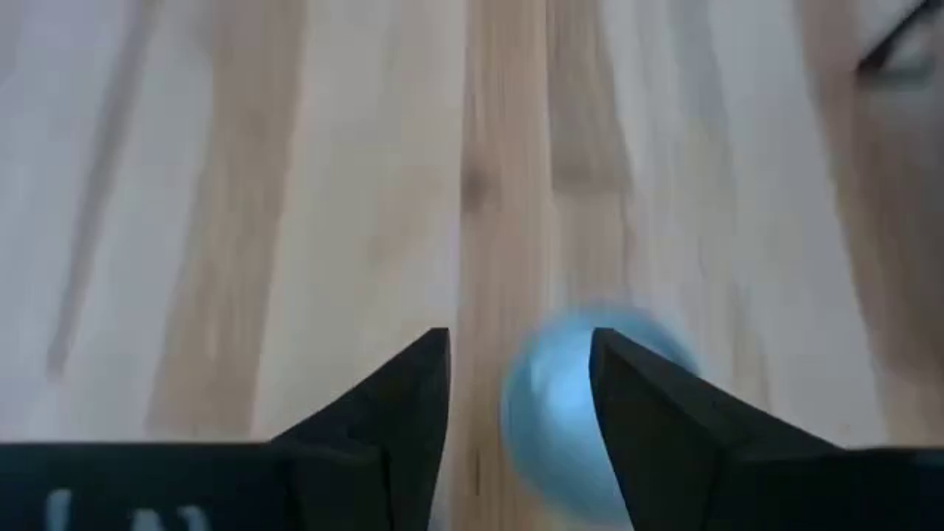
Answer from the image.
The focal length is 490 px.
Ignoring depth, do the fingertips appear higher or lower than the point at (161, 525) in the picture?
Higher
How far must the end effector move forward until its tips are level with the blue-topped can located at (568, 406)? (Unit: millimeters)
Approx. 70 millimeters
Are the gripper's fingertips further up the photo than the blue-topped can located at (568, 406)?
Yes
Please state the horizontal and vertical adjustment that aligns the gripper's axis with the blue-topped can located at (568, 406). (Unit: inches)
Right 1.0 inches, down 2.6 inches
